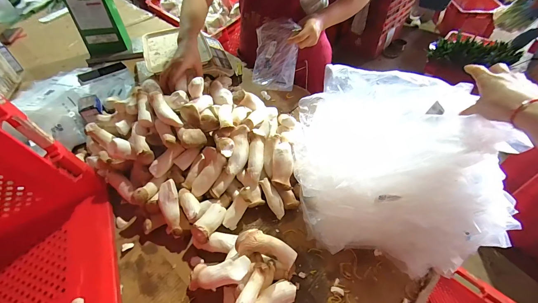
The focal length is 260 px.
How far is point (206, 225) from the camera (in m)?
0.53
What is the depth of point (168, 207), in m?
0.54
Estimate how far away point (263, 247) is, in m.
0.46
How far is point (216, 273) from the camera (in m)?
0.45
